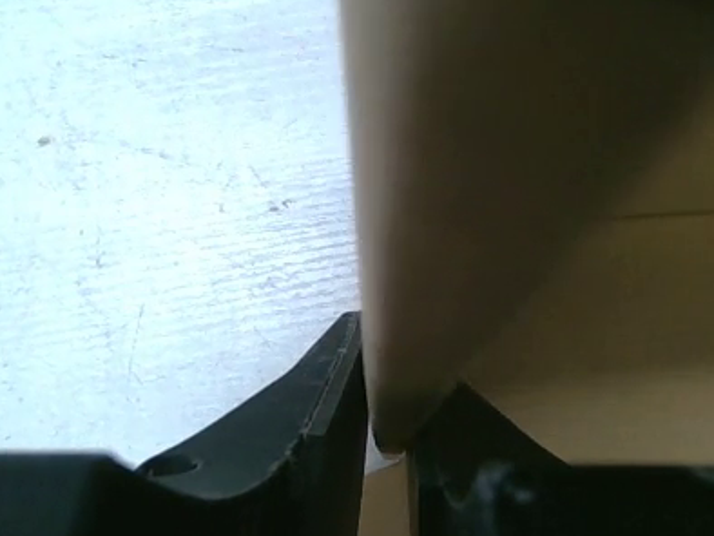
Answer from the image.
| measured depth of the surface at 580,377 | 18.8 cm |
| the surface at 318,473 observed depth | 8.4 cm |
| the surface at 78,355 distance from lens | 19.4 cm |
